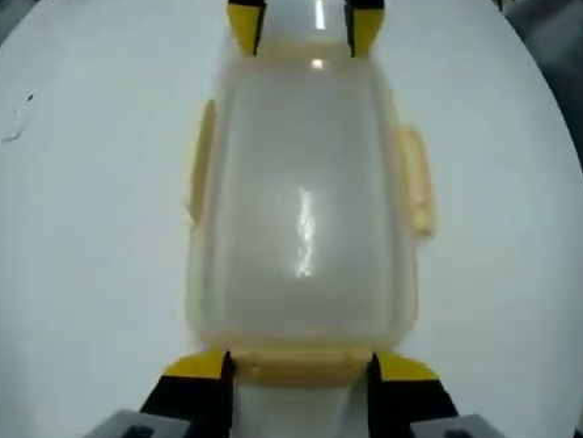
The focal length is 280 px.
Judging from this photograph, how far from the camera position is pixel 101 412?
0.108m

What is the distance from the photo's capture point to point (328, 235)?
0.435 ft

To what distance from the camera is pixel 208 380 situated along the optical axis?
7.9 centimetres

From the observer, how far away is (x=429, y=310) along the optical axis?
124 millimetres

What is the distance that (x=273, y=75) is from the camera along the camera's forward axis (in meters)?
0.167

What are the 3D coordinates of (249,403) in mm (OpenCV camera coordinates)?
(-21, 90, 113)

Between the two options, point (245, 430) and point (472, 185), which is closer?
point (245, 430)

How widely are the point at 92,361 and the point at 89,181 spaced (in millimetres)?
117

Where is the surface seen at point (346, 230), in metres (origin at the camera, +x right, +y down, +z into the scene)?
(0.027, 0.005, 0.133)

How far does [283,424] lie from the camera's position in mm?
110

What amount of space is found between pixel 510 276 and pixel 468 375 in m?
0.064

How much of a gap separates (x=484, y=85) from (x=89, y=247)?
312mm

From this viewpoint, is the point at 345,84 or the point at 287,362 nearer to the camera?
the point at 287,362

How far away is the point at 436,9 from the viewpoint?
0.201 meters

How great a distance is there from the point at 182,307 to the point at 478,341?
0.161m

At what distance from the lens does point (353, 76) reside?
0.543 ft

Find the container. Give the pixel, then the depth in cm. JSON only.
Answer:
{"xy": [304, 215], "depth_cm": 13.6}

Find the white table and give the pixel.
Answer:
(56, 228)

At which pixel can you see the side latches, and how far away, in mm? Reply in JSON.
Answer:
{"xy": [415, 179], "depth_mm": 137}

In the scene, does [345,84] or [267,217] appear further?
[345,84]
